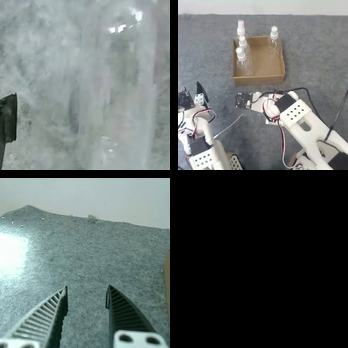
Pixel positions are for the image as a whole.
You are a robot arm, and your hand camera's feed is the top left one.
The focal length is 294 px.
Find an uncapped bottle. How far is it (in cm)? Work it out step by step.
Location: (117, 77)
Opposite edges: (80, 70), (153, 71)
Size in the image = √((153 - 80)² + (71 - 70)²) = 73 px
True size ≈ 4.8 cm
Distance from the camera = focal length × true size / size in the image = 294 × 4.8 / 73 = 19.3 cm
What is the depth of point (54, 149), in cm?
19.3
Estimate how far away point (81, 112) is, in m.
0.19
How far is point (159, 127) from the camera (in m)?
0.20
